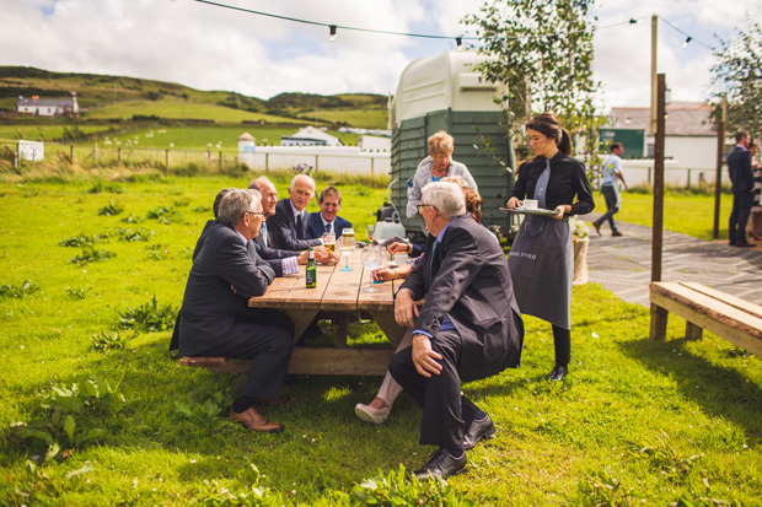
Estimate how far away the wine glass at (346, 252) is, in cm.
448.0
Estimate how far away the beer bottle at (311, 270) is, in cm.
348.6
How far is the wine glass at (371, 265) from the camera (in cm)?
366.8
